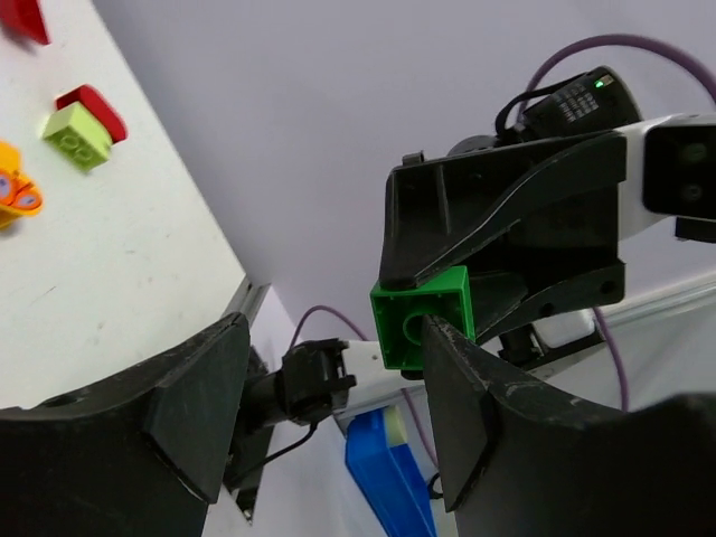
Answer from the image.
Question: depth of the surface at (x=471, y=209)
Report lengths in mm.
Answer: approx. 186 mm

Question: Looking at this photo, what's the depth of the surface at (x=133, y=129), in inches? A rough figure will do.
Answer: approx. 22 in

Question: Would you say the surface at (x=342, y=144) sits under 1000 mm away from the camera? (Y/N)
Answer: Y

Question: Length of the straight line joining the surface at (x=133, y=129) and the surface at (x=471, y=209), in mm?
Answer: approx. 521 mm

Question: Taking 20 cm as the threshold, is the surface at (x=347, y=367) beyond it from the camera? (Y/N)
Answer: Y

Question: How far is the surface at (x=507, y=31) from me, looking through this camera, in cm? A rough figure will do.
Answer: approx. 64 cm

